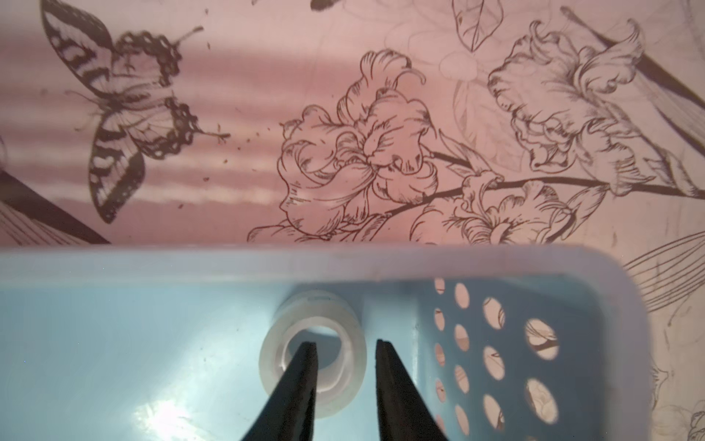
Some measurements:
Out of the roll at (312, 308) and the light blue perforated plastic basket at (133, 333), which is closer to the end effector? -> The roll.
